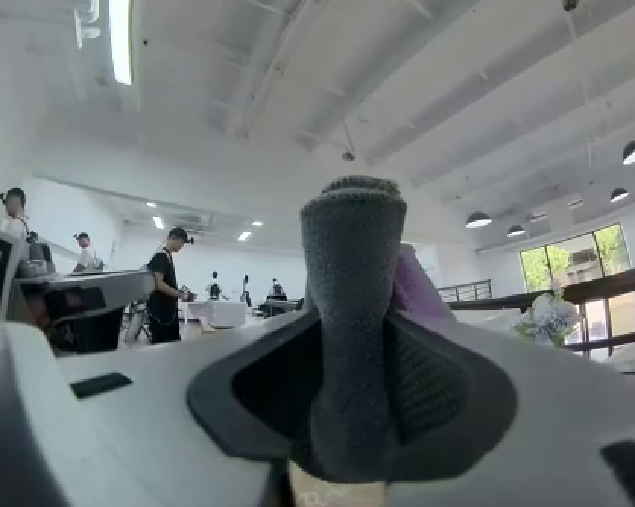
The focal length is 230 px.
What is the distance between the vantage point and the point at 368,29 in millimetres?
1659

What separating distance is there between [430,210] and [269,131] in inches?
182.31

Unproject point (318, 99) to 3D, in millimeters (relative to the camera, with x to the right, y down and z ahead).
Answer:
(-42, -2174, 2777)

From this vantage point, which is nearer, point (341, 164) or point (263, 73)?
point (263, 73)

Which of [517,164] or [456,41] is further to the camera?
[517,164]

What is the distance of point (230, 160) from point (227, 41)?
6.055ft

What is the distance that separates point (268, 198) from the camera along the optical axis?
3.688 m

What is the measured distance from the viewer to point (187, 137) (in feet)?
10.147

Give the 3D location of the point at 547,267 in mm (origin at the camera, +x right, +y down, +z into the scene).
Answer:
(6750, 864, 4977)

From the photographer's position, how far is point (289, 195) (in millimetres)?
3873

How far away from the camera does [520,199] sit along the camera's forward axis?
16.177ft

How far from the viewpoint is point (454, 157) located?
4.108m

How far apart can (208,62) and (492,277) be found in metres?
8.637

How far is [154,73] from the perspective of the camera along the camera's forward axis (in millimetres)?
2047

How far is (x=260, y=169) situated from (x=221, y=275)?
437.0 cm

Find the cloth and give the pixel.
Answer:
(351,316)

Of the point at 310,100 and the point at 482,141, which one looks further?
the point at 482,141

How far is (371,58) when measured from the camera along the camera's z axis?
2.048 meters
